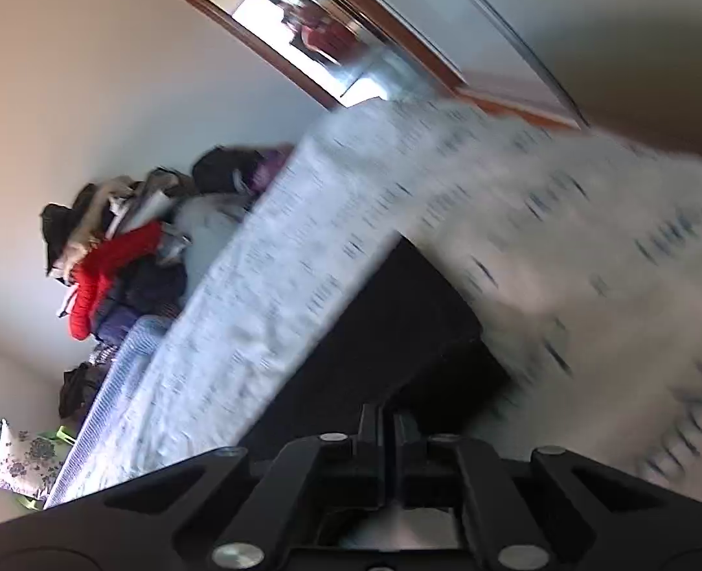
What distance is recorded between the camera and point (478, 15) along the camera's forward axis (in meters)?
0.86

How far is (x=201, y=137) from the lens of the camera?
2587 millimetres

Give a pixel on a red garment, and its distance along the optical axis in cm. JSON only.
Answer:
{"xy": [111, 269], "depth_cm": 216.5}

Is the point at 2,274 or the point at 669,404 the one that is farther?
the point at 2,274

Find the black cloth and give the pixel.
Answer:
(379,340)

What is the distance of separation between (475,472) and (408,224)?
0.23 meters

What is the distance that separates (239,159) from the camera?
2.66m

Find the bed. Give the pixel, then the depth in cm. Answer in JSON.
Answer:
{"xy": [606, 249], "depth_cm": 16.2}

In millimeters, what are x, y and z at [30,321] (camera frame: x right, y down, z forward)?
(-2166, 206, 2722)

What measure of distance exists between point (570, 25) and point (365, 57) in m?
3.64

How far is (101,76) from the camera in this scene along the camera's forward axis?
7.584 ft

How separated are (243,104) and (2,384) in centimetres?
246.0

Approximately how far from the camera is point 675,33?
387mm

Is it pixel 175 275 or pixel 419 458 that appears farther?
pixel 175 275

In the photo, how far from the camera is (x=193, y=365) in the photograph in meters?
0.57

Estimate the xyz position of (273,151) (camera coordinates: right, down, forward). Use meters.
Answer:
(-0.453, -0.777, 2.699)

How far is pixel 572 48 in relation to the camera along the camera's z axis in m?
0.64

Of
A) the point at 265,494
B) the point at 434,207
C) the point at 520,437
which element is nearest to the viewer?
the point at 265,494

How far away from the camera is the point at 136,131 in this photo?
2486 mm

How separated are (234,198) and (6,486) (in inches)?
85.63
